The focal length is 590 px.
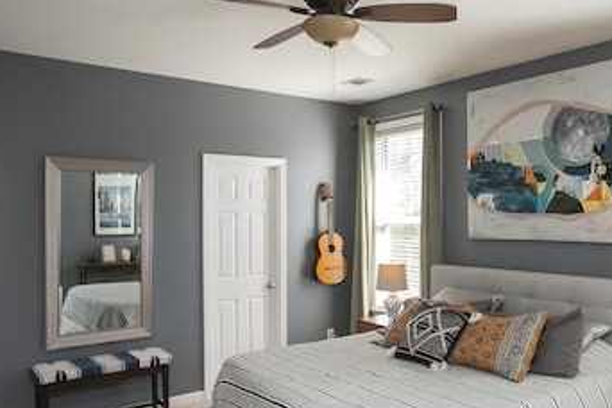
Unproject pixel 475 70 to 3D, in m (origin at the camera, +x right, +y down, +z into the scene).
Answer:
(1.34, -1.06, 4.54)

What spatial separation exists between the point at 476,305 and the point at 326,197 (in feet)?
7.24

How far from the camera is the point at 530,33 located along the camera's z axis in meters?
3.57

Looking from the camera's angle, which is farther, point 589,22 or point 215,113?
point 215,113

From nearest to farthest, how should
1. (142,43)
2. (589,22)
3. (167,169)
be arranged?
(589,22), (142,43), (167,169)

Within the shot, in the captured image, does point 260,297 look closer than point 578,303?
No

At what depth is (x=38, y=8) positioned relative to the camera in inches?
137

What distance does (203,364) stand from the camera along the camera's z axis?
204 inches

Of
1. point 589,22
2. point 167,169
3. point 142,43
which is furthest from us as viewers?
point 167,169

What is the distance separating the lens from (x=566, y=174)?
385 cm

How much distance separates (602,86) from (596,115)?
0.19 meters

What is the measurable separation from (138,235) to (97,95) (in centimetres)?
111

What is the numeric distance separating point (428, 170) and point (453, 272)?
913 millimetres

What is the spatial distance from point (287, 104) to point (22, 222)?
2390mm

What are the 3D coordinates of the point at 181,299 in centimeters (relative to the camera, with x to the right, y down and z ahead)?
(-101, 80, 508)

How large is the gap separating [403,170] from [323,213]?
924 mm

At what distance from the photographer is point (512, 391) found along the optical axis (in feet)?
8.98

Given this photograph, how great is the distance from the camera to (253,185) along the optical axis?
5504 mm

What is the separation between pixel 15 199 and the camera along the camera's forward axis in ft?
14.7

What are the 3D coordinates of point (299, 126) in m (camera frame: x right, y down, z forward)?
(-0.04, -0.74, 5.69)

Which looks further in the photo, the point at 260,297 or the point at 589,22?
the point at 260,297

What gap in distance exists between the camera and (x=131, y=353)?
463cm

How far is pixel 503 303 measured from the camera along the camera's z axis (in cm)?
390
